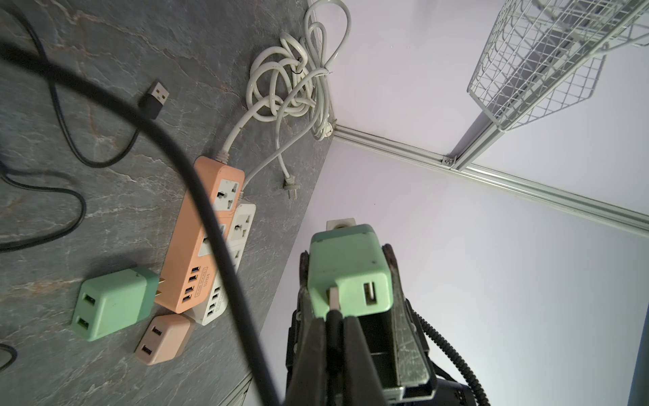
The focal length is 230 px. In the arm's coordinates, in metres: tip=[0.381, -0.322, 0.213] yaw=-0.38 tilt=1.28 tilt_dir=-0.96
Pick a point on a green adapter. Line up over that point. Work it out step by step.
Green adapter: at (116, 296)
Where the gripper would land: (9, 193)
Offset right in the picture ≈ -0.032 m, after correcting for the viewing angle (in raw pixels, the point is right of the landing spot)
Offset up in the picture ≈ -0.083 m
Picture right, in the arm's axes = (cos(yaw), sin(yaw)) = (cos(-0.38), sin(-0.38)) = (0.929, -0.371)
Picture up, in the arm's axes = (-sin(yaw), cos(yaw)) = (0.371, 0.929)
Move = offset right * picture right + offset up * picture up = -0.032 * (0.929, -0.371) + (-0.083) * (0.371, 0.929) = (-0.061, -0.065) m
New position = tip + move = (0.381, -0.322) + (-0.061, -0.065) = (0.320, -0.387) m
Distance to move = sqrt((-0.061)^2 + (-0.065)^2) = 0.089 m
Lined up to begin with (within 0.02 m)? 0.089 >= 0.02, so no
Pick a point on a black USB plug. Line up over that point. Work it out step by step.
Black USB plug: at (154, 99)
Where the gripper would land: (9, 193)
Offset right in the picture ≈ 0.096 m
Offset up in the picture ≈ -0.007 m, after correcting for the viewing angle (in raw pixels, the point is above the landing spot)
Picture right, in the arm's axes = (cos(yaw), sin(yaw)) = (cos(-0.38), sin(-0.38)) = (0.929, -0.371)
Picture up, in the arm's axes = (-sin(yaw), cos(yaw)) = (0.371, 0.929)
Move = offset right * picture right + offset up * picture up = 0.096 * (0.929, -0.371) + (-0.007) * (0.371, 0.929) = (0.087, -0.042) m
New position = tip + move = (0.381, -0.322) + (0.087, -0.042) = (0.468, -0.364) m
Distance to move = sqrt(0.087^2 + (-0.042)^2) = 0.097 m
Lined up to begin with (within 0.02 m)? 0.097 >= 0.02, so no
